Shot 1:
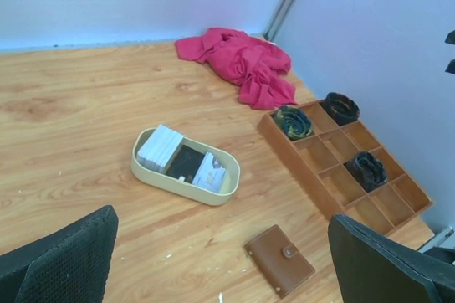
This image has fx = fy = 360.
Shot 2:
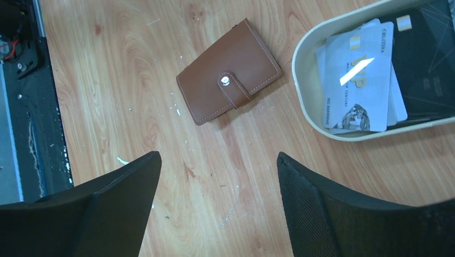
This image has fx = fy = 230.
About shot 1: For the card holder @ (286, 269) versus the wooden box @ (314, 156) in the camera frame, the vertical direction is down.
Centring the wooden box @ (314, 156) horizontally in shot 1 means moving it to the left.
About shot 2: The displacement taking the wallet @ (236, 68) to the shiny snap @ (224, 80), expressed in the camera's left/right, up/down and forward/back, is 1.2 cm left, 1.3 cm down and 0.1 cm back.
